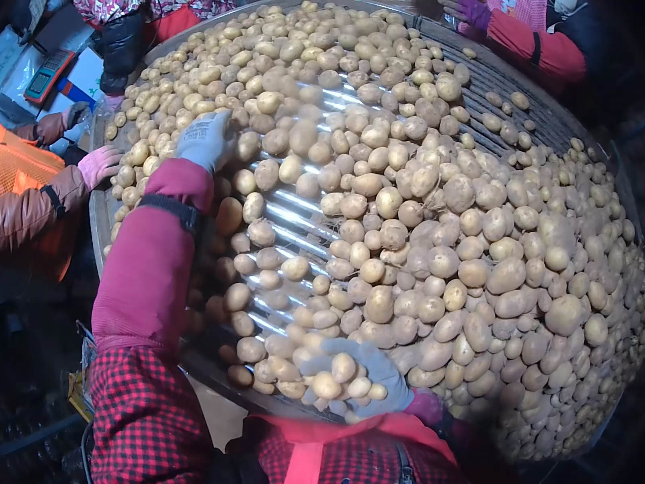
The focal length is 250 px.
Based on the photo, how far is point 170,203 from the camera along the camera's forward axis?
250mm

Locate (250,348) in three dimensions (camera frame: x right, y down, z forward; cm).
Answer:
(-11.2, 16.7, 35.4)

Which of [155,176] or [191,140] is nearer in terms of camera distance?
[155,176]

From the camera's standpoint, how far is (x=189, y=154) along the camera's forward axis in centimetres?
30.6

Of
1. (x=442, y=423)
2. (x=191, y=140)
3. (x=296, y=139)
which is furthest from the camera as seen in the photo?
(x=296, y=139)

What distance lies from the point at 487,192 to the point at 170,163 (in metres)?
0.428

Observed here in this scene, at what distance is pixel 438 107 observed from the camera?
1.342 feet

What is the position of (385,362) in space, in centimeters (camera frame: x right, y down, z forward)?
(7.6, 14.1, 26.2)

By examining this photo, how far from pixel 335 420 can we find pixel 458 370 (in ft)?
0.793

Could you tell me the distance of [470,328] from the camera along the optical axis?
0.254 m

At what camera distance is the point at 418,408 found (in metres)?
0.256

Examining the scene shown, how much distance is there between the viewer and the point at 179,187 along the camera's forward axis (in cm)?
25.3

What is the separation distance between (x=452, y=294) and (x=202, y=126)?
426 millimetres

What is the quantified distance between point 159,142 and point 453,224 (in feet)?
1.855

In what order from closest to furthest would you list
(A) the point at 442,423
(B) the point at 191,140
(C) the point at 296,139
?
(A) the point at 442,423 → (B) the point at 191,140 → (C) the point at 296,139

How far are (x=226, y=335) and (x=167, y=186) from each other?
0.273m

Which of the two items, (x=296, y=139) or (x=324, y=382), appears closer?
(x=324, y=382)

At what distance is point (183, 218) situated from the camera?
0.265 m

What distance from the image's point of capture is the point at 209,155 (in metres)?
0.313

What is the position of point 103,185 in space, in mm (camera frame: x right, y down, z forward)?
(-547, -148, 431)

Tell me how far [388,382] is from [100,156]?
27.25 inches

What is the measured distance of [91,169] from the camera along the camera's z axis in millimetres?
357
